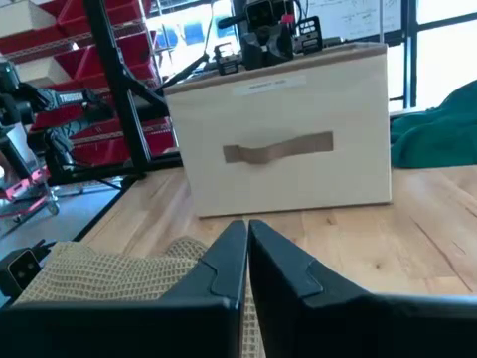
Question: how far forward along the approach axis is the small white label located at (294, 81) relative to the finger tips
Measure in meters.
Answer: Looks like 0.317 m.

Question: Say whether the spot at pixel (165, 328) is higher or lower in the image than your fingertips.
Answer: In the image, the spot at pixel (165, 328) appears lower than the fingertips.

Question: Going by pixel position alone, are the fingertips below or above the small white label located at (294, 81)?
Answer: The fingertips appear below the small white label located at (294, 81) in the 2D image.

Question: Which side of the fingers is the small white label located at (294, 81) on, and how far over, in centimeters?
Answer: That's 8.1 cm to the right.

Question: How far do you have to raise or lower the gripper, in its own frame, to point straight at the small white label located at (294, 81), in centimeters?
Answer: It's 3.1 cm up in the gripper's frame.

